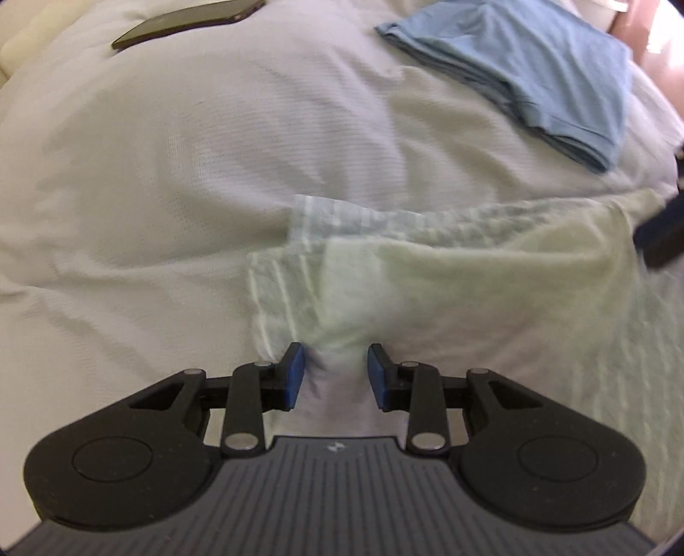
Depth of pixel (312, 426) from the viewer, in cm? 15.8 cm
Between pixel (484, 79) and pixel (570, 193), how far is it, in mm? 113 mm
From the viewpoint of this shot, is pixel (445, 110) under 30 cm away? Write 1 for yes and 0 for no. 1
